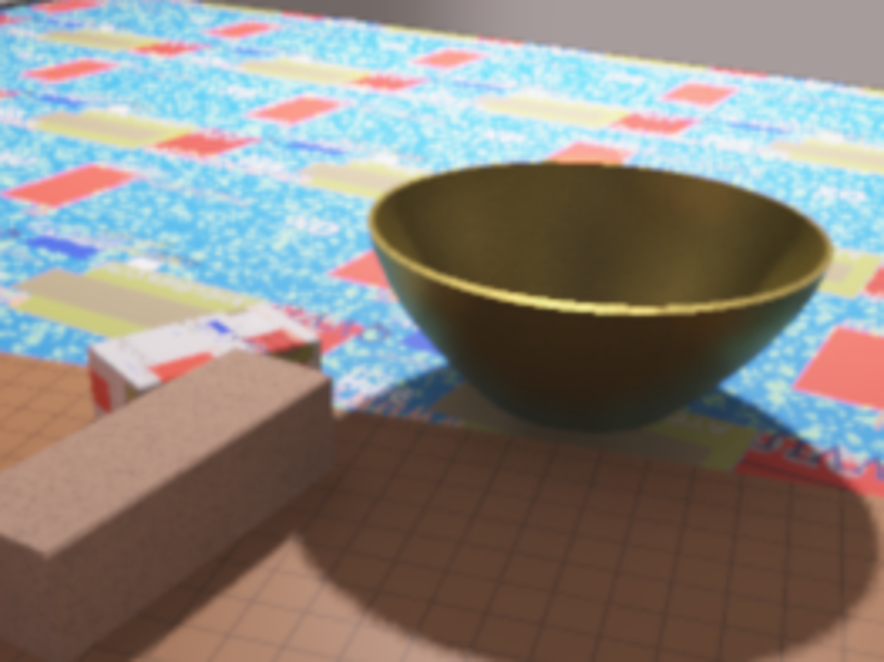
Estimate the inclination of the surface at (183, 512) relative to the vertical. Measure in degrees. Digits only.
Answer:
0
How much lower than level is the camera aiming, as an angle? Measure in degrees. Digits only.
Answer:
24
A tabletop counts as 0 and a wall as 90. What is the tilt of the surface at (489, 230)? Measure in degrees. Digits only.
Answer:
59
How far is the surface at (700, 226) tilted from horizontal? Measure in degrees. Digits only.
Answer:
63
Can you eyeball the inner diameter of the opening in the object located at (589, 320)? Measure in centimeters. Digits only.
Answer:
12.5
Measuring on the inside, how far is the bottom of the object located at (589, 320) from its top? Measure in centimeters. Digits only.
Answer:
4.7
